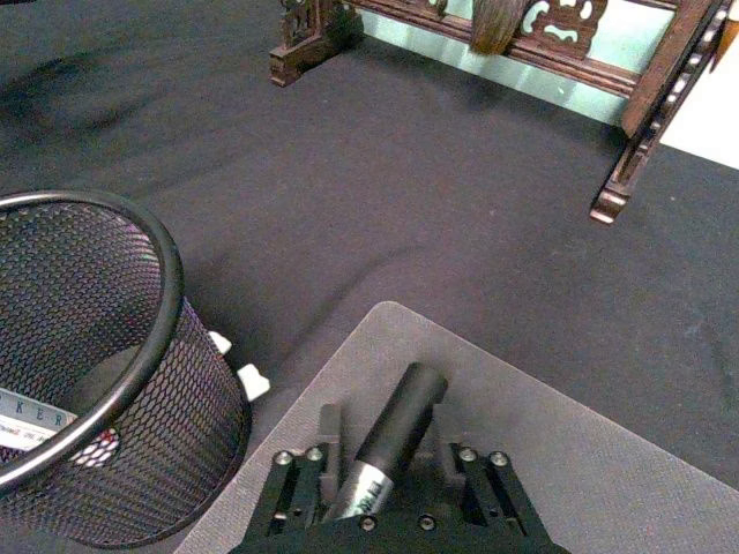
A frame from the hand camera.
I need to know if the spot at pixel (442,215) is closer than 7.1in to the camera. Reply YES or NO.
NO
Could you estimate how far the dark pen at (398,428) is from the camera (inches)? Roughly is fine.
Estimated at 7in.
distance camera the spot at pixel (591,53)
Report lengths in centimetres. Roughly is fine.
About 27cm from the camera.
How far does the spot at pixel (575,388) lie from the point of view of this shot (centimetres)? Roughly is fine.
I'd say 20cm.
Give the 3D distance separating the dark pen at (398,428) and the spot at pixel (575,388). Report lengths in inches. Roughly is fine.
Just about 3in.
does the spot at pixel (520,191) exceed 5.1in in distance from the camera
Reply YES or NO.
YES
